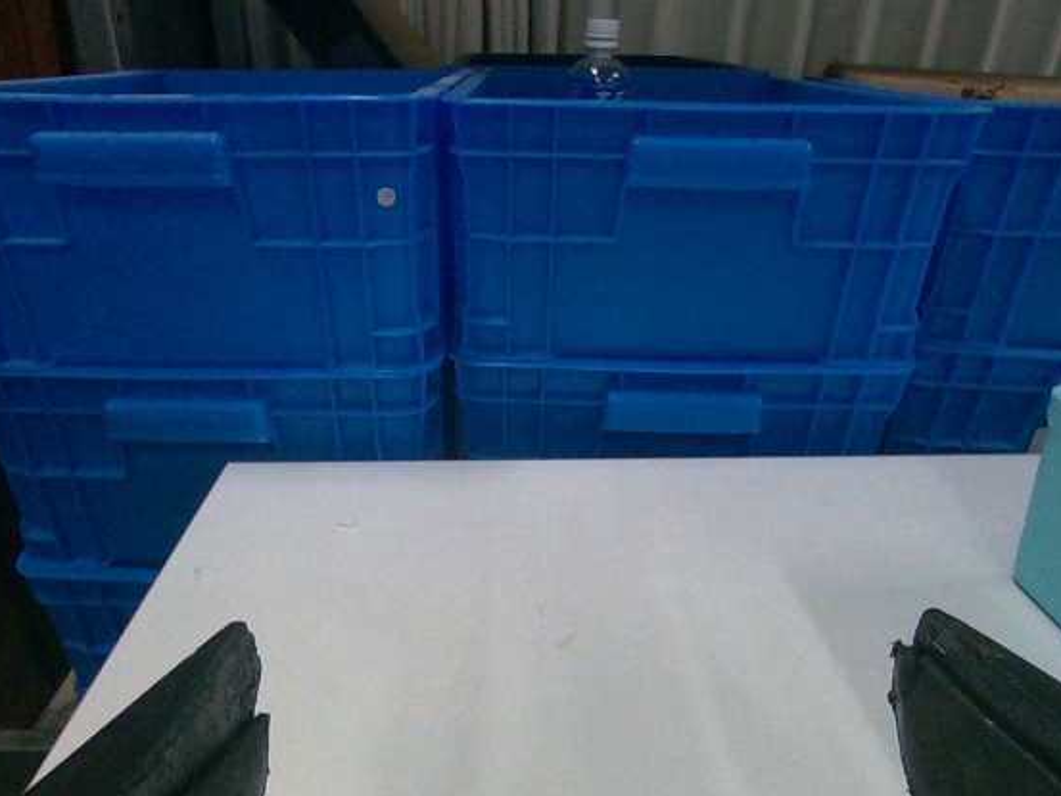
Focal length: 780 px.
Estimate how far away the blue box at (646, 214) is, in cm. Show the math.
Real size ~ 29.8 cm
Edge pixels: (456, 213), (940, 216)
Size in pixels = sqrt((940 - 456)**2 + (216 - 213)**2) = 484 px
Distance = focal length * real size / size in pixels = 780 * 29.8 / 484 = 48.0 cm
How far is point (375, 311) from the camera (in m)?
0.47
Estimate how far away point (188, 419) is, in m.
0.49
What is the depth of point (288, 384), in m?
0.49
